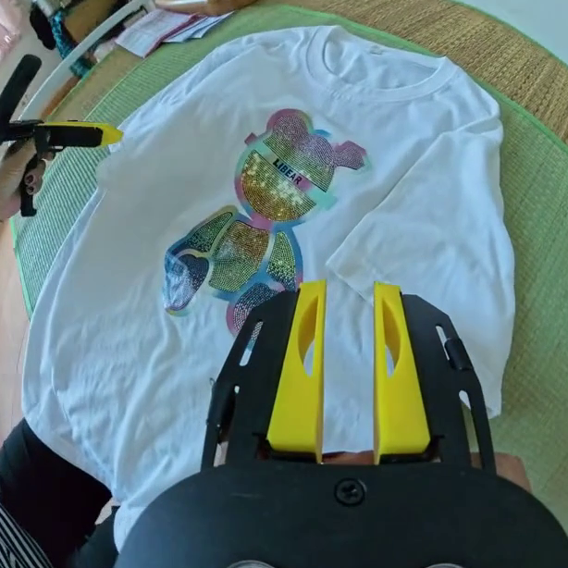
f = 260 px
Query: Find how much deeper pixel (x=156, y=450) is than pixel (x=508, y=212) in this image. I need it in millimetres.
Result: 56mm
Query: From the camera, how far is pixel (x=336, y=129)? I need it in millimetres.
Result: 289mm
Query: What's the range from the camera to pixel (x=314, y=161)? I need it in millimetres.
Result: 290mm
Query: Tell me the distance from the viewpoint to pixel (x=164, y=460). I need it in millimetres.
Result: 271mm
